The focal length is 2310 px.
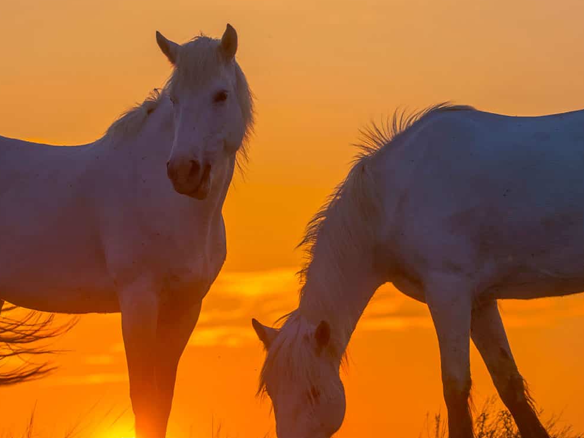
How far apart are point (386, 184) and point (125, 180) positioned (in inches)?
74.6

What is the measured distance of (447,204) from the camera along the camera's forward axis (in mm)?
14610

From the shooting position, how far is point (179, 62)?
13.0 meters

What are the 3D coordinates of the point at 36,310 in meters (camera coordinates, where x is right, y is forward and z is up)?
(-1.77, 16.02, -0.63)

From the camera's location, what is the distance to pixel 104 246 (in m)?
14.0

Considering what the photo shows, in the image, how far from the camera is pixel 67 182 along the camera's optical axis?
48.3 ft

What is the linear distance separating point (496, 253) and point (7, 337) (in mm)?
4233

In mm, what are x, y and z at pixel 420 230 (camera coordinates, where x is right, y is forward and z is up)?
(809, 14546, -74)

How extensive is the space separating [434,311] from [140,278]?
77.0 inches

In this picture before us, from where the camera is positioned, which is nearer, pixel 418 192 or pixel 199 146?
pixel 199 146

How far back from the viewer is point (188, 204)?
1354 cm

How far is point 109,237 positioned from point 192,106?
56.0 inches

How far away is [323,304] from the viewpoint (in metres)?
14.5

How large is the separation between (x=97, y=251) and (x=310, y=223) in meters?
1.70

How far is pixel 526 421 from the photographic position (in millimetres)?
14615

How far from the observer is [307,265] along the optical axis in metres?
15.1

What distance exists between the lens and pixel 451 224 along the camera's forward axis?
14.5 metres

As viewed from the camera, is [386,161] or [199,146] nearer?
[199,146]

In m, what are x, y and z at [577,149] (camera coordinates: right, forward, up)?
(1.81, 14.56, 0.44)

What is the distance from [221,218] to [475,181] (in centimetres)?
166

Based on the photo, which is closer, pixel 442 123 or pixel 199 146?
pixel 199 146
